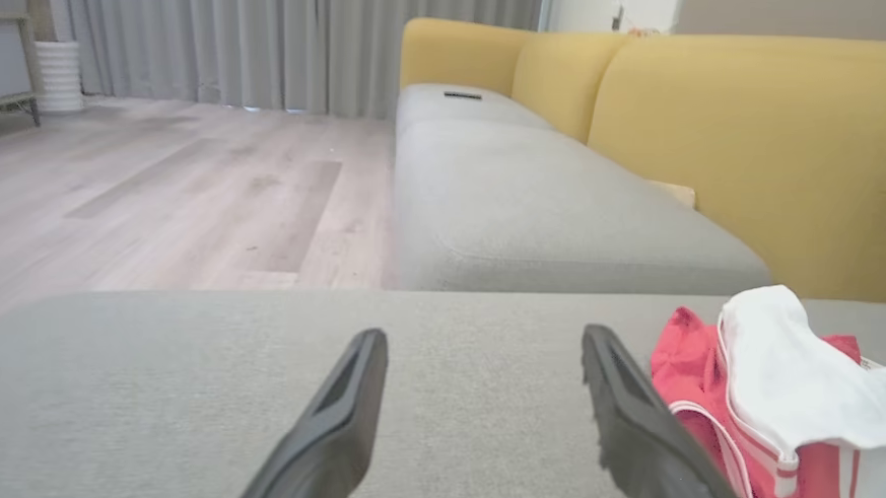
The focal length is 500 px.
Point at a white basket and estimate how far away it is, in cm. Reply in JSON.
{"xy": [59, 53], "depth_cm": 248.6}
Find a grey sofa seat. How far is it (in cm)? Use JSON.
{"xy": [524, 213], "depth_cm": 75.9}
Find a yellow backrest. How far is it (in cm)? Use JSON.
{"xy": [862, 152], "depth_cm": 68.9}
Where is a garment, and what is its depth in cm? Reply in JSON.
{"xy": [826, 436], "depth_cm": 23.0}
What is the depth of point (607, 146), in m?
1.531
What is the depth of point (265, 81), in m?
3.415
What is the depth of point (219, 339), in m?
0.358
